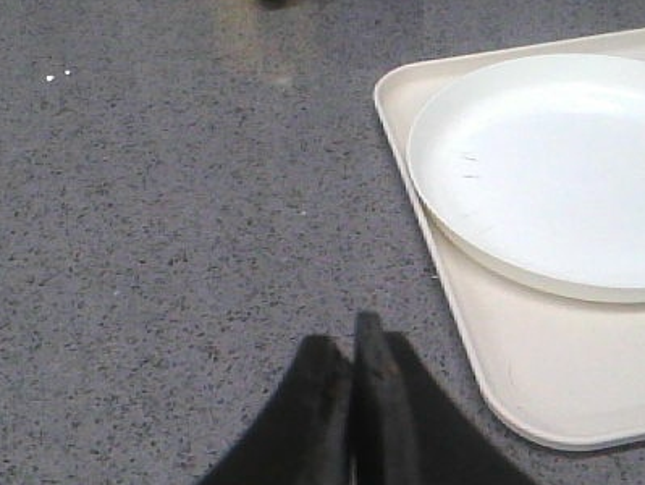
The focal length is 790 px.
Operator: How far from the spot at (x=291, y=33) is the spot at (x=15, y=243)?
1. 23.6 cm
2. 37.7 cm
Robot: 1
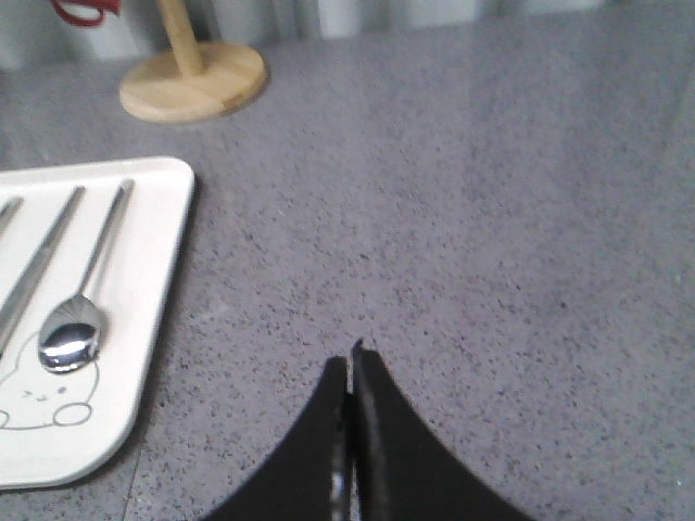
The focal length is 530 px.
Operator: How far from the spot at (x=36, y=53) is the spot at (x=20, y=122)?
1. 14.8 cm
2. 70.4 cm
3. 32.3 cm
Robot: 1
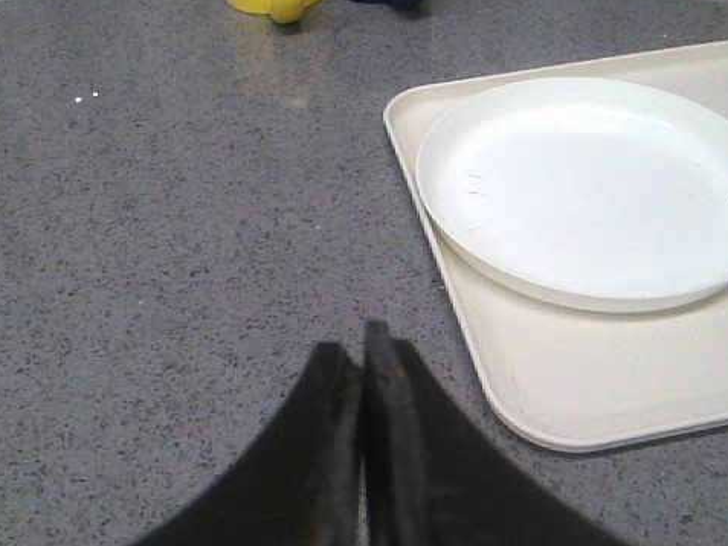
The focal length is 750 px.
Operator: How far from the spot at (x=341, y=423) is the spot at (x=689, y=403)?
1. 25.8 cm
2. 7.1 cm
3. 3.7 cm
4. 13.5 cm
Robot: 1
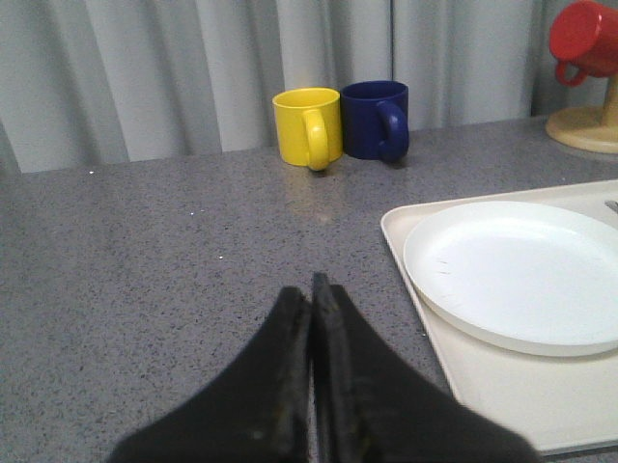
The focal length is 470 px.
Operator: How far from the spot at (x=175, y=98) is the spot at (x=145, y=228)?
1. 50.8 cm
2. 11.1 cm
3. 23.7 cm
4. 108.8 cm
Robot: 3
